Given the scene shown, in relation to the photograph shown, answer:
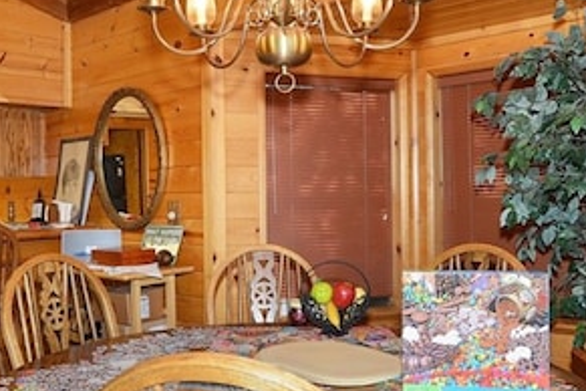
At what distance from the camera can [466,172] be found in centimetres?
389

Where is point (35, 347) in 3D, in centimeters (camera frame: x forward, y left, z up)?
(208, 82, -48)

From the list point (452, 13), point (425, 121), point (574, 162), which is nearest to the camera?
point (574, 162)

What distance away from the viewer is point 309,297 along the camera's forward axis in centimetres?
217

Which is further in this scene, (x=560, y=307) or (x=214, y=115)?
(x=214, y=115)

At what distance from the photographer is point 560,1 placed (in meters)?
3.05

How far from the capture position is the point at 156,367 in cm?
84

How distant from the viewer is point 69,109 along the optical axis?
4.50 meters

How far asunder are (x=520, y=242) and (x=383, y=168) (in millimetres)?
1135

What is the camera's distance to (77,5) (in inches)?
169

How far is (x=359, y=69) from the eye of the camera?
12.9 feet

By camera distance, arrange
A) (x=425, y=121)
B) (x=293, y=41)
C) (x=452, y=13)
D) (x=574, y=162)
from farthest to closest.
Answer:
(x=425, y=121), (x=452, y=13), (x=574, y=162), (x=293, y=41)

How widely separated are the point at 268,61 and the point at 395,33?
1599 millimetres

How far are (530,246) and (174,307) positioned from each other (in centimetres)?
183

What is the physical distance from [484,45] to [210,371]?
3.29 metres

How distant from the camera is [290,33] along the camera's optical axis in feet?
7.55

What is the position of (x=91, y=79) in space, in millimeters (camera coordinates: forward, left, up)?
(4290, 1320, 755)

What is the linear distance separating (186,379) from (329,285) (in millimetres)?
1333

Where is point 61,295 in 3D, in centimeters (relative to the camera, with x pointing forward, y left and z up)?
(225, 80, -34)

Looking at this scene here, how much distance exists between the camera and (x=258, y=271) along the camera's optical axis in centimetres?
282

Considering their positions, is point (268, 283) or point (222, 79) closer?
point (268, 283)

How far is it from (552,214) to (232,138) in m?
1.63

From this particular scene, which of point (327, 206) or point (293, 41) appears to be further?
point (327, 206)
